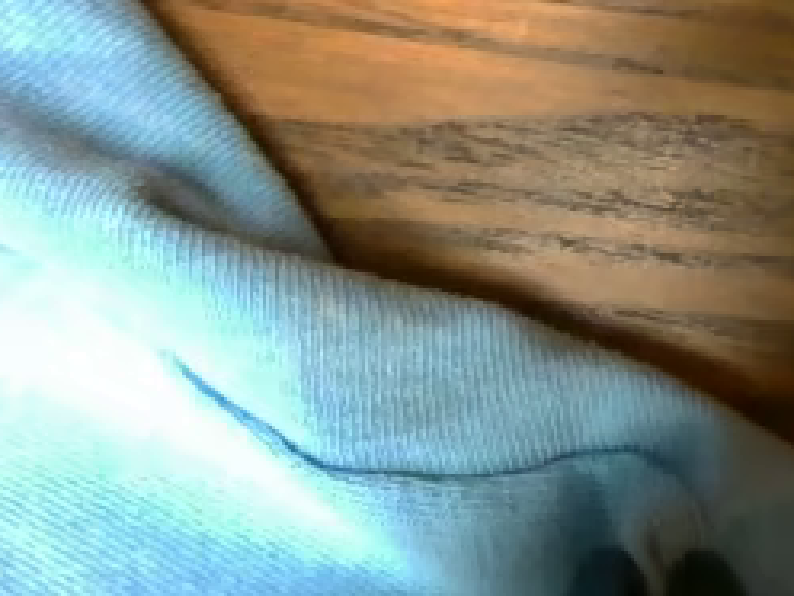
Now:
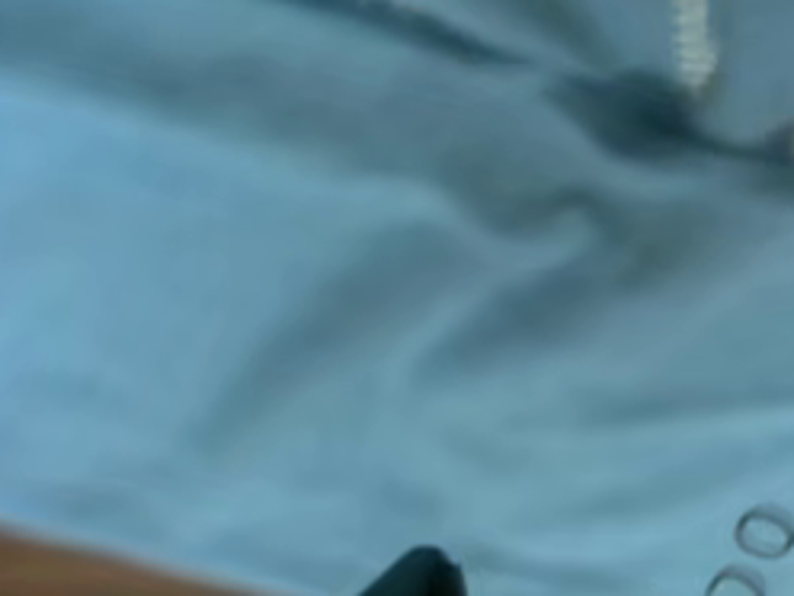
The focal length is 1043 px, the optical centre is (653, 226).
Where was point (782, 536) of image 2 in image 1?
out of view
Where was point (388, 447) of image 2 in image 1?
out of view
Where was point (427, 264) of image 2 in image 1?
out of view
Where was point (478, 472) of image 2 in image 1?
out of view
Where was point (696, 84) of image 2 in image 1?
out of view
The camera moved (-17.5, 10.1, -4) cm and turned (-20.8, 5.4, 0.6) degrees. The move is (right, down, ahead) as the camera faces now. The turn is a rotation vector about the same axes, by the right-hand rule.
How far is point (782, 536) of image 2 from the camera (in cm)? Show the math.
In image 1: out of view, so can't triangulate
Depth by eye ≈ 25.3 cm
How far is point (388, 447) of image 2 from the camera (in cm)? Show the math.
In image 1: out of view, so can't triangulate
Depth by eye ≈ 24.5 cm
